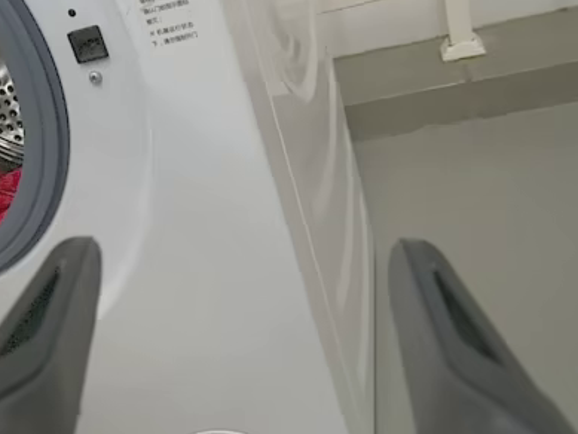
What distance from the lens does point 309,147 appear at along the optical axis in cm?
61.7

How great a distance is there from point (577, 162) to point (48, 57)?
33.78 inches

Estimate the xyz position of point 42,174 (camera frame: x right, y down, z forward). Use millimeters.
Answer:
(-181, -31, 518)

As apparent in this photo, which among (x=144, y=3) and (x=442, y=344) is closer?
(x=442, y=344)

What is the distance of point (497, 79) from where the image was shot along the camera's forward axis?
4.205 feet

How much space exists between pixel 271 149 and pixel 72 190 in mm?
158

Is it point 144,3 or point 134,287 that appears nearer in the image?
point 144,3

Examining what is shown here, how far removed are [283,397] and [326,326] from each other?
0.229 feet

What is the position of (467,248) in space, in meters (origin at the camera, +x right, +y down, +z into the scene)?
(0.233, 0.042, 1.001)

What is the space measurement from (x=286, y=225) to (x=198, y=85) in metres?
0.117

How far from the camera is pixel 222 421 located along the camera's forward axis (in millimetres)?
614

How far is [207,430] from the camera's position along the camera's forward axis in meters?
0.622

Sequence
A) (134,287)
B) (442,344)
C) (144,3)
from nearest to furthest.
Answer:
(442,344) < (144,3) < (134,287)

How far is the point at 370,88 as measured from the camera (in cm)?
135.6

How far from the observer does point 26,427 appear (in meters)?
0.077

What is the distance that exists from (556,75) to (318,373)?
2.896ft

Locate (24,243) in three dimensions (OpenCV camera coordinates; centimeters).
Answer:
(-20.9, 2.0, 55.7)

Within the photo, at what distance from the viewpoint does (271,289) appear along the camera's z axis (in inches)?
21.10

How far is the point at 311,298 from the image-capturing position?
547 mm

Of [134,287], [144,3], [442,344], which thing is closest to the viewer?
[442,344]

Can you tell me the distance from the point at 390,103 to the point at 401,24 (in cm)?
22.8

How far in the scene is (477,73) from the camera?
1.301m
